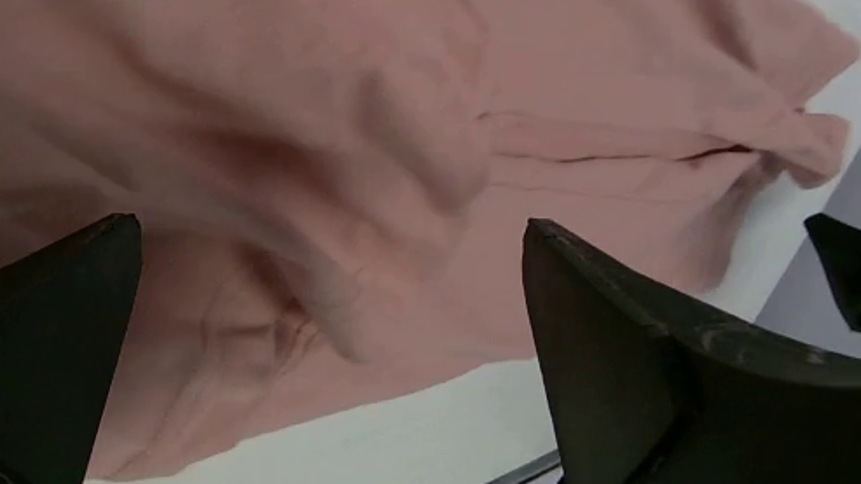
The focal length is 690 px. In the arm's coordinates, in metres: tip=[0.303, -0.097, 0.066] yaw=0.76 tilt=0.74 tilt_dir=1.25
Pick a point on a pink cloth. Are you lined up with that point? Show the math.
Pink cloth: at (336, 4)
Where the gripper would land if lowered straight down: (230, 153)
Offset right in the image ≈ 0.030 m
Offset up in the image ≈ 0.035 m
Image right, in the arm's axes = (cos(yaw), sin(yaw)) = (cos(0.76), sin(0.76)) = (0.725, 0.689)
Image up, in the arm's axes = (-sin(yaw), cos(yaw)) = (-0.689, 0.725)
Move = offset right · image right + offset up · image up = 0.030 · (0.725, 0.689) + 0.035 · (-0.689, 0.725) = (-0.002, 0.046) m
New position = tip + move = (0.303, -0.097) + (-0.002, 0.046) = (0.301, -0.051) m
Length of the move = √((-0.002)² + 0.046²) = 0.046 m
Lined up (within 0.02 m)? 0.046 ≥ 0.02, so no
